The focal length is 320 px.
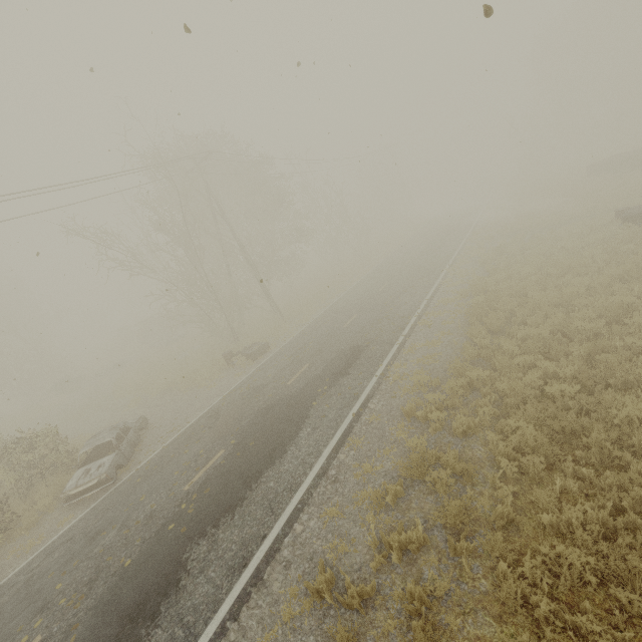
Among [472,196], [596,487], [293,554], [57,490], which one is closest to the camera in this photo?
[596,487]

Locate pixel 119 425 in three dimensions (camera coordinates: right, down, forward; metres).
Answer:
(-8.16, 4.25, 13.02)

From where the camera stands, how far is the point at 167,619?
578cm

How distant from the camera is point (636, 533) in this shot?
473cm

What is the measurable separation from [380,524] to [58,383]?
112ft

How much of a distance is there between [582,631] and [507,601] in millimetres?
929

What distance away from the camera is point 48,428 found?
43.3 feet

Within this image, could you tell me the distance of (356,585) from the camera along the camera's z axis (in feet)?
17.5

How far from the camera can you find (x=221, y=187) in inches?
1122

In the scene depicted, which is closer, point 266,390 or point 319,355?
point 266,390

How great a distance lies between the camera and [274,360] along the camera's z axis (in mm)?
15953

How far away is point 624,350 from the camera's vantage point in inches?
308

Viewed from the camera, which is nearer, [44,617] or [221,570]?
[221,570]

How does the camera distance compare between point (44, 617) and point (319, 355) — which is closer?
point (44, 617)

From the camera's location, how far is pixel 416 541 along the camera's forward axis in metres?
5.45

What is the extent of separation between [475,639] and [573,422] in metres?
4.04

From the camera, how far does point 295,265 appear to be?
108ft

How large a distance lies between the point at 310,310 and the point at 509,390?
16.3 metres

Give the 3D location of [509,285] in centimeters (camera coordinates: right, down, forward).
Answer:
(785, -149, 1339)

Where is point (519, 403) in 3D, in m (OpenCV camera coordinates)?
(4.76, 1.99, 7.72)

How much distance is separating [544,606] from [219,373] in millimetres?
16069

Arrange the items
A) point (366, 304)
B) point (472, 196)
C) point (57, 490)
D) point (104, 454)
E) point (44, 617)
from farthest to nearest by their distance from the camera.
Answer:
point (472, 196)
point (366, 304)
point (104, 454)
point (57, 490)
point (44, 617)

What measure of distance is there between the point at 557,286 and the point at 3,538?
827 inches
